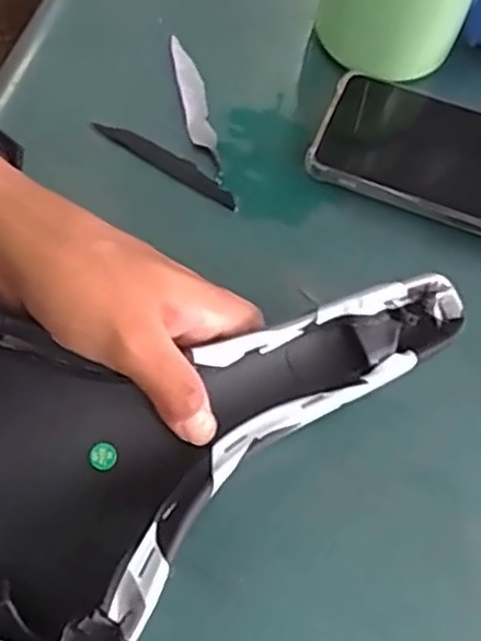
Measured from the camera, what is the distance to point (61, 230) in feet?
0.841

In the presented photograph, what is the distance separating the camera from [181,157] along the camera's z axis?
1.307ft

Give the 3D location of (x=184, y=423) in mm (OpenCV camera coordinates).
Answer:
(-22, 40, 281)

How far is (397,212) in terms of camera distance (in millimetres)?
397

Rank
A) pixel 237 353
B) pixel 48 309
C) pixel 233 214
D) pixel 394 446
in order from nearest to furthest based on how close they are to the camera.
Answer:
pixel 48 309 < pixel 237 353 < pixel 394 446 < pixel 233 214

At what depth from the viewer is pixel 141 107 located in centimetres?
41.1

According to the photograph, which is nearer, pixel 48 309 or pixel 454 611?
pixel 48 309

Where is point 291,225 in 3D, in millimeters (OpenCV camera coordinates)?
(27, -51, 387)

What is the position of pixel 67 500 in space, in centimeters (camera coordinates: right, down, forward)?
(-6.9, 7.1, 28.5)

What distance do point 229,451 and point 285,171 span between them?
178 millimetres

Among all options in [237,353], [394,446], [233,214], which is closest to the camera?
[237,353]

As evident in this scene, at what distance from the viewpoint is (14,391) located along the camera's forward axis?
0.275m

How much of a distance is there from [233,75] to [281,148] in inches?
2.27

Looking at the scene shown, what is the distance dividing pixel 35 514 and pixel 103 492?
0.090 ft

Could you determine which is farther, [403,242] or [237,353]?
[403,242]

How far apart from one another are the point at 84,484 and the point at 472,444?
0.594ft

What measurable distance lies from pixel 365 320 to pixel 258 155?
0.450 ft

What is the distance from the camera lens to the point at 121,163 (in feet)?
1.298

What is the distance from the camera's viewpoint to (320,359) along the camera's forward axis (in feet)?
1.040

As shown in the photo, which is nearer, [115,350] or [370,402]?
[115,350]

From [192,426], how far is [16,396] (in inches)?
2.71

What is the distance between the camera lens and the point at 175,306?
276mm

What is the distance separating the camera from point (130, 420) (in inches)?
11.39
